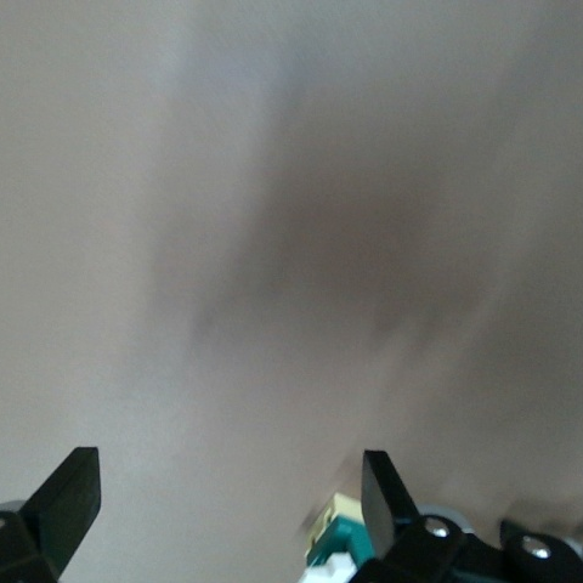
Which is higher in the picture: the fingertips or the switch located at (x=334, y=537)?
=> The fingertips.
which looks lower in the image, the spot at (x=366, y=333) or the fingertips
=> The fingertips.
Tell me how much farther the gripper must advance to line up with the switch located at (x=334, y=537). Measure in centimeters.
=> 9.6 centimeters.
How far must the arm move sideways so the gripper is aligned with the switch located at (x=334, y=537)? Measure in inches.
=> Right 2.0 inches.
